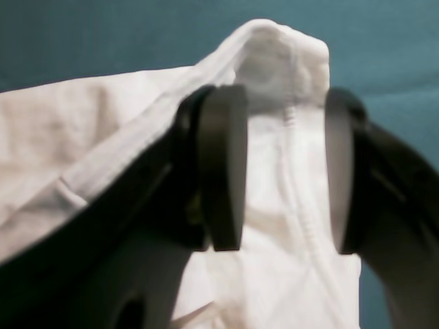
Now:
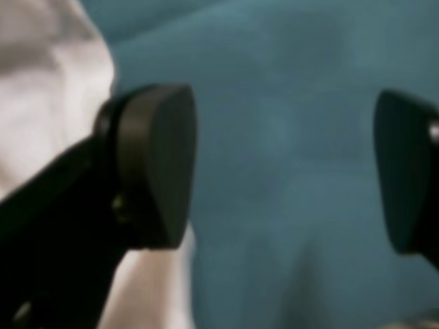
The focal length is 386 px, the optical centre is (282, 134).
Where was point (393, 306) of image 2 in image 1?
out of view
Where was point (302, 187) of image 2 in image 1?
out of view
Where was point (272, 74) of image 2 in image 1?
[430, 149]
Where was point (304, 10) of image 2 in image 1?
out of view
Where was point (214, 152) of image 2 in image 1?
hidden
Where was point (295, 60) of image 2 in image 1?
out of view
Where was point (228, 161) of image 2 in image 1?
hidden
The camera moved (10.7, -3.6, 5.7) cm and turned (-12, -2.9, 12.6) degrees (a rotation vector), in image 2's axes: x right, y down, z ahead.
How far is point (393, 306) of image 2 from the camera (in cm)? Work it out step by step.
Same point in image 1: out of view, so can't triangulate
Depth by eye ≈ 17.6 cm
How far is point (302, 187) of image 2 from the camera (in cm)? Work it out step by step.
Same point in image 1: out of view, so can't triangulate
Depth by eye ≈ 17.9 cm
